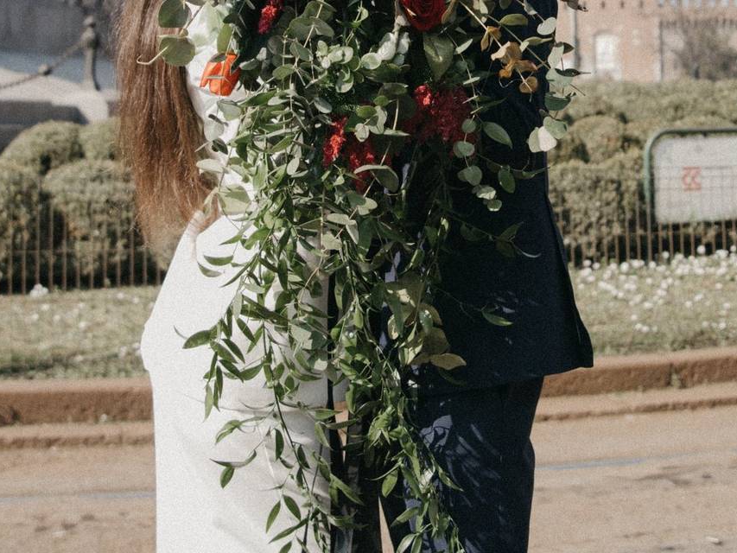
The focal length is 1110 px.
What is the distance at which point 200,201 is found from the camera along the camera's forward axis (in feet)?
6.46

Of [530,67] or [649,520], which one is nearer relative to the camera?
[530,67]

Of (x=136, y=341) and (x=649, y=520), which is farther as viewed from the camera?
(x=136, y=341)

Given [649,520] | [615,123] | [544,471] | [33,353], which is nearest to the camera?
[649,520]

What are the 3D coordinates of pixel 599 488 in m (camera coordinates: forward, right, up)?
(4.57, 0.95, -0.87)

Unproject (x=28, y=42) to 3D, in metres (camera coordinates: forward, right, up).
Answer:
(18.36, -5.60, 3.85)

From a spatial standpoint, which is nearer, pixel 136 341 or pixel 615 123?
pixel 136 341

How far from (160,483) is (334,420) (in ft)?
1.10

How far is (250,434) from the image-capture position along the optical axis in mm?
1696

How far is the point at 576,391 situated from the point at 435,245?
4.51 meters

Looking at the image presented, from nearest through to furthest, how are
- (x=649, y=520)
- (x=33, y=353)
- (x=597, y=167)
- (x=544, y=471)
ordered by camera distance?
(x=649, y=520)
(x=544, y=471)
(x=33, y=353)
(x=597, y=167)

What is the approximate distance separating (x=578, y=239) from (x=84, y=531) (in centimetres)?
515

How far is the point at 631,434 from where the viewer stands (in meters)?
5.46

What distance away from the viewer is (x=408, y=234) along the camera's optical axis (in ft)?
5.48

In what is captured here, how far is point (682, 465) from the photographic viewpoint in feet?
16.0

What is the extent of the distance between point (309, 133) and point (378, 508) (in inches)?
25.0

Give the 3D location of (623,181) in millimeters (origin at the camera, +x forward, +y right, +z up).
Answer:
(8490, 1954, 725)

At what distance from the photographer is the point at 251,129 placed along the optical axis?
1580 mm

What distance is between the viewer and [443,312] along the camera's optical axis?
173 cm

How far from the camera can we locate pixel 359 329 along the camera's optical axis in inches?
63.9

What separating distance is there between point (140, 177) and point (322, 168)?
0.49 meters

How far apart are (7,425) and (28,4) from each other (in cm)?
1442

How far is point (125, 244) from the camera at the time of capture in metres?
8.09
